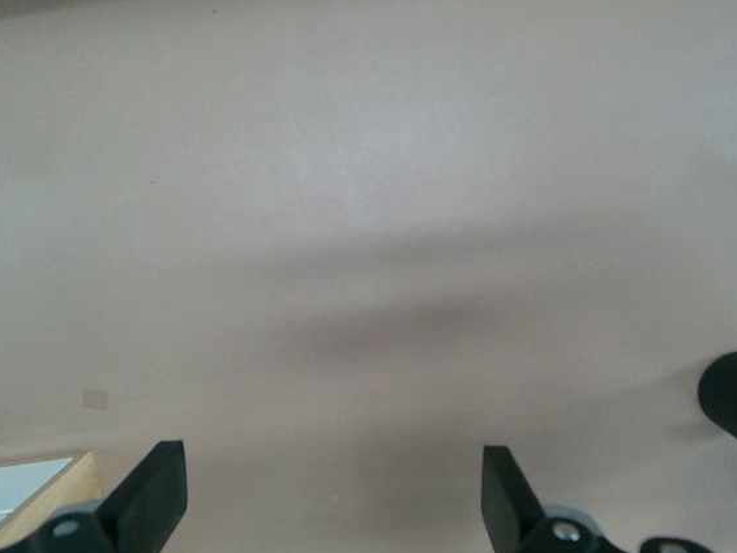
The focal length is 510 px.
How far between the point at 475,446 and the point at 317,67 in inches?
17.87

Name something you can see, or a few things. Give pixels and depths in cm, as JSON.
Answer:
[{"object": "box", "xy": [30, 498], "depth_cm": 49.4}]

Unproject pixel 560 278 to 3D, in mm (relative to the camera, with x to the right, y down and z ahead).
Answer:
(210, 2, 550)

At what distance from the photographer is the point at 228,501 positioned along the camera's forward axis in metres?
0.599

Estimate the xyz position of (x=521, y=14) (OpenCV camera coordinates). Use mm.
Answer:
(155, -267, 506)

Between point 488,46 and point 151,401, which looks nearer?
point 488,46

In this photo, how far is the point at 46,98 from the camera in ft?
1.725

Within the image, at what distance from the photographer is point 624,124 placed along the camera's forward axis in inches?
20.58

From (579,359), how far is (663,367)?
3.80 inches

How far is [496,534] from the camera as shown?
131 mm

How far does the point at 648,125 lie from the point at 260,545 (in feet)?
2.131

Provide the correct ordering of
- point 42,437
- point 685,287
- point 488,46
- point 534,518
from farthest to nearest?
1. point 42,437
2. point 685,287
3. point 488,46
4. point 534,518

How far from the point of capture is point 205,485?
59.6cm

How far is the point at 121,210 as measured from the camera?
0.544 metres

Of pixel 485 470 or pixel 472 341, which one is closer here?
pixel 485 470

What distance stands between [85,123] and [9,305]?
0.730 ft

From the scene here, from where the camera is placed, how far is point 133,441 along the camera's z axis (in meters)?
0.587

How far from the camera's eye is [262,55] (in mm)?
516
